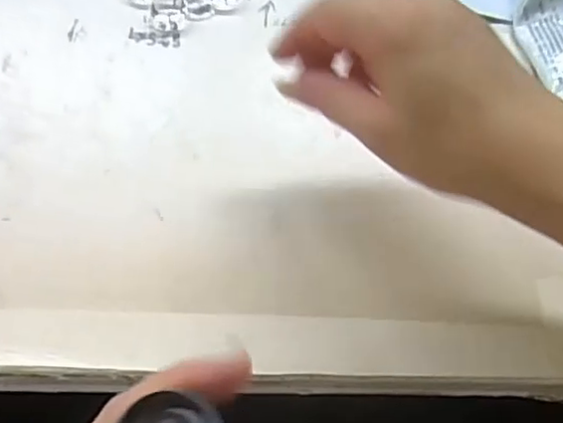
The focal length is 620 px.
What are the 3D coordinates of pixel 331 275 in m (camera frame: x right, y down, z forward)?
(0.024, 0.031, 0.303)

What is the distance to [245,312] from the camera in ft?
0.98

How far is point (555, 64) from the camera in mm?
346

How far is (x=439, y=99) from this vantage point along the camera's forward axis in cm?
22.0

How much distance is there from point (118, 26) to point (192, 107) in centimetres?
7.4

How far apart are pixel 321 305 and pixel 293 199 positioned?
0.05 meters

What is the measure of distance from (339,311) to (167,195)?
0.334 feet

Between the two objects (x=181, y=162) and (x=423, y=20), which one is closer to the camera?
(x=423, y=20)

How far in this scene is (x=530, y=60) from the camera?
354 mm

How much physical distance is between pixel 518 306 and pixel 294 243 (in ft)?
0.36

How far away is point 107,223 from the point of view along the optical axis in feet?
1.00

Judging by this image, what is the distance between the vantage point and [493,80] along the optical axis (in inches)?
8.83

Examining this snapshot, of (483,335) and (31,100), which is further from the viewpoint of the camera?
(31,100)

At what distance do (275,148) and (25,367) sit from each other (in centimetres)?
15.2

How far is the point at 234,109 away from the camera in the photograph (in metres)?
0.34

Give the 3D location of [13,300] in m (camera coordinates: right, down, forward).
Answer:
(-0.119, 0.039, 0.289)

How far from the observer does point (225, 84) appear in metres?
0.35

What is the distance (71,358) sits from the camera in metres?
0.28

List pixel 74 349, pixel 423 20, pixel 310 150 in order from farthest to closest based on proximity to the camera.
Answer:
pixel 310 150, pixel 74 349, pixel 423 20

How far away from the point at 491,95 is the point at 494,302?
0.377 ft

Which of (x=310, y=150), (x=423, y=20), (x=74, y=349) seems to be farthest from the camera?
(x=310, y=150)

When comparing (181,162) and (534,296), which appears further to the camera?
(181,162)

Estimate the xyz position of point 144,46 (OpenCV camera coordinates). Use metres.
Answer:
(-0.079, -0.095, 0.360)
